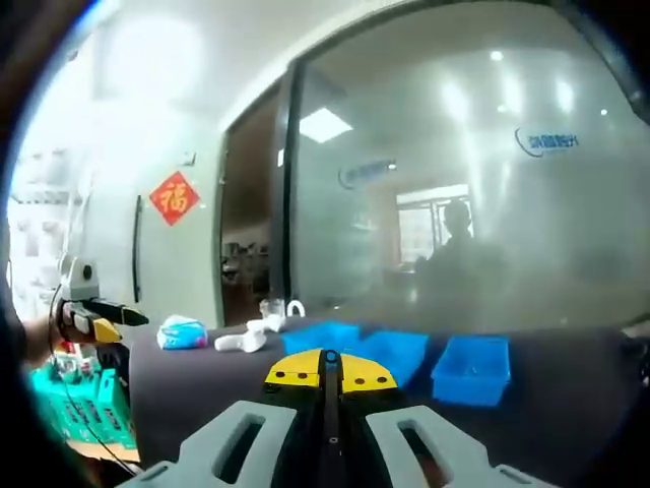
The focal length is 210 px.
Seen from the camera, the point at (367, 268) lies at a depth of 0.725 m.
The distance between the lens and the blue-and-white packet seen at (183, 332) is 0.417 m.
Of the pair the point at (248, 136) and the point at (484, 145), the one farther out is the point at (248, 136).
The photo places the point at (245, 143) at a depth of 1.439 m.
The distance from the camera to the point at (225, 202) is 1.598 m.
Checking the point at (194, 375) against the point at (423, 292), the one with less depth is the point at (194, 375).
